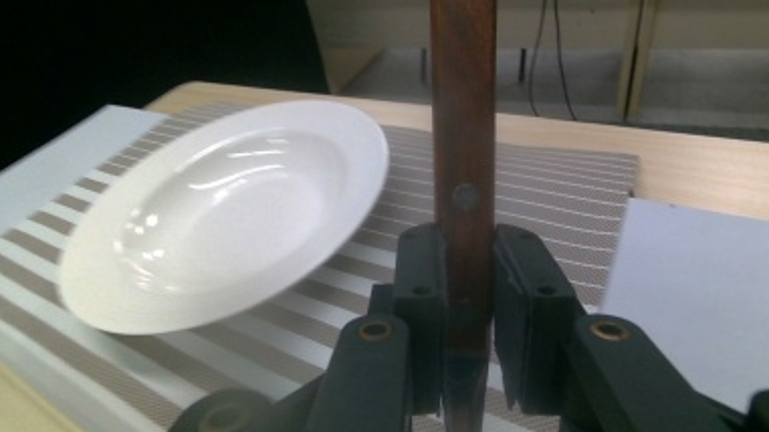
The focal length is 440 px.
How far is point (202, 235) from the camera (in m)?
0.299
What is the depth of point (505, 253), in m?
0.085
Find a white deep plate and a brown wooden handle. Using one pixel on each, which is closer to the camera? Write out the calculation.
White deep plate: pixel (218, 210), depth ≈ 31.5 cm
Brown wooden handle: pixel (463, 146), depth ≈ 8.4 cm
Comparison: 8.4 < 31.5
Closer: brown wooden handle
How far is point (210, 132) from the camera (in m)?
0.347
